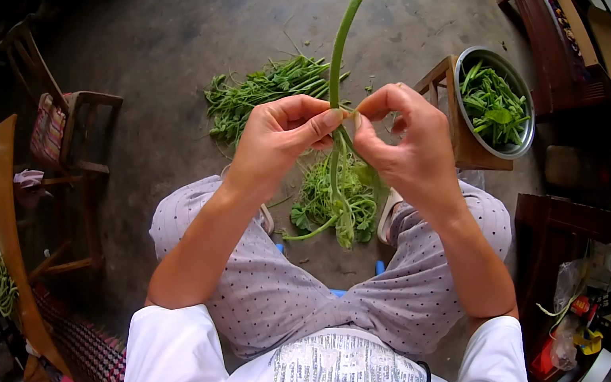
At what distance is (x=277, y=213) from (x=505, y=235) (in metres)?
0.642

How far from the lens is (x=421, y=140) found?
16.5 cm

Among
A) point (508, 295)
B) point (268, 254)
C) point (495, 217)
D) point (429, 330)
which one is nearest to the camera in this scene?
point (508, 295)

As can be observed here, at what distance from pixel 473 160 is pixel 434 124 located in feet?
1.367

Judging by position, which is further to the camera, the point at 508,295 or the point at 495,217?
the point at 495,217

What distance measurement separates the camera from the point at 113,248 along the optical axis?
2.707 ft

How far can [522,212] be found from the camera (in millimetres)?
716

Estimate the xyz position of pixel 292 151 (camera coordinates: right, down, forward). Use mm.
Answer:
(-11, -33, 204)

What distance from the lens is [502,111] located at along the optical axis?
35.7 cm

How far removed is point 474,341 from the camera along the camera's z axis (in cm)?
20.8

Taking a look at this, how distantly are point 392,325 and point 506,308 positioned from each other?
8.53 inches

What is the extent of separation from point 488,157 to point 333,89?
0.471 metres

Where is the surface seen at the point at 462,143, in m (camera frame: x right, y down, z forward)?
(0.349, -0.110, 0.455)

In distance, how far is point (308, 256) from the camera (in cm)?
78.6

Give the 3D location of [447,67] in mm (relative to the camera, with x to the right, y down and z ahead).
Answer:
(351, -313, 476)

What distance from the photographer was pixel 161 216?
0.308 m

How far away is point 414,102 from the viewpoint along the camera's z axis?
171mm

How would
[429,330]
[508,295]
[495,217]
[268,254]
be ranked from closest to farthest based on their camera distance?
[508,295]
[495,217]
[429,330]
[268,254]

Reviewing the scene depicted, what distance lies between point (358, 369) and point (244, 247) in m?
0.263

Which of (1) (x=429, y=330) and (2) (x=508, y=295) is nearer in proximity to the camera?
(2) (x=508, y=295)

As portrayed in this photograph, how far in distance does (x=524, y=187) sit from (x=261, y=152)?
1.146 m

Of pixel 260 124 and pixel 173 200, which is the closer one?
pixel 260 124

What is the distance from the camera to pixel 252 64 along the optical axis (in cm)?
73.3
